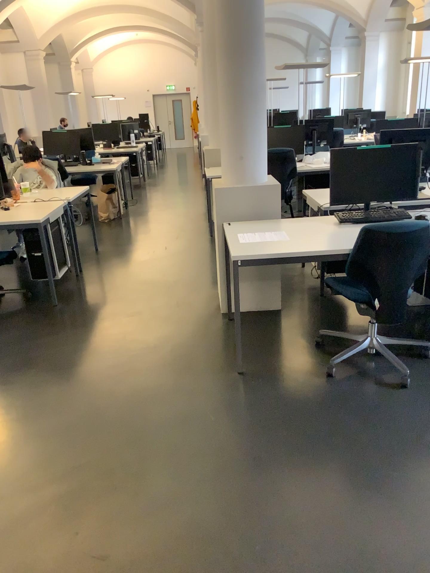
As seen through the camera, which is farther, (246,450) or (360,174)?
(360,174)

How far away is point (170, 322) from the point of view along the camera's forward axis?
11.6 feet

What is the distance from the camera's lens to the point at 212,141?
341 centimetres

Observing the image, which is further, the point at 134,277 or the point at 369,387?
the point at 134,277

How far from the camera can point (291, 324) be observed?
3406mm

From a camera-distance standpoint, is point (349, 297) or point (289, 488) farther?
point (349, 297)

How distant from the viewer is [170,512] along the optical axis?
1.86 meters

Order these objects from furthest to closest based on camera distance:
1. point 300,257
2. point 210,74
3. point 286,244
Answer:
point 210,74 → point 286,244 → point 300,257

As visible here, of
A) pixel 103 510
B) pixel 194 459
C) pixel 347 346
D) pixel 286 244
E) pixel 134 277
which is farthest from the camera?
pixel 134 277

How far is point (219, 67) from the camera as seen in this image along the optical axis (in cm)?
320

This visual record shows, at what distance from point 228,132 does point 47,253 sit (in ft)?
6.00

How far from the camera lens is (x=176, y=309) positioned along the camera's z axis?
12.4 feet

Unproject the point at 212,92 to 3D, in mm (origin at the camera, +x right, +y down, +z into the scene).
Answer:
(-9, -1297, 3285)

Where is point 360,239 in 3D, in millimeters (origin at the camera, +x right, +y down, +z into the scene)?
(776, -216, 2531)

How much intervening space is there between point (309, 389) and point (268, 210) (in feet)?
4.52

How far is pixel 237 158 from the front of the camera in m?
3.39

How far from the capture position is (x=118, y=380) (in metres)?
2.81

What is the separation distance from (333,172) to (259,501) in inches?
83.0

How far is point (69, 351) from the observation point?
3.19 meters

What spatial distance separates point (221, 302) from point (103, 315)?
0.93 metres

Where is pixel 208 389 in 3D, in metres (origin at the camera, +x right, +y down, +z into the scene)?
(-0.03, 0.61, 2.68)

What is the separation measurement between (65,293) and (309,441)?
2741 mm

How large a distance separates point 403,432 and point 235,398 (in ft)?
2.78
